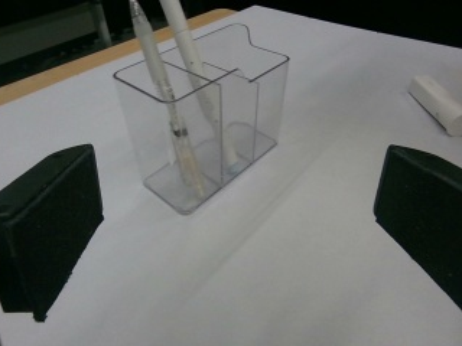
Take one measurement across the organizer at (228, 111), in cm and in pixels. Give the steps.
True span: about 13.2 cm
Edge pixels: (134, 149), (284, 88)
Apparent span = sqrt((284 - 134)^2 + (149 - 88)^2) = 162 px
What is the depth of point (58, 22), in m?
1.61
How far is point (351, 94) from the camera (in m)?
0.37
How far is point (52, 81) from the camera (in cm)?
46.8
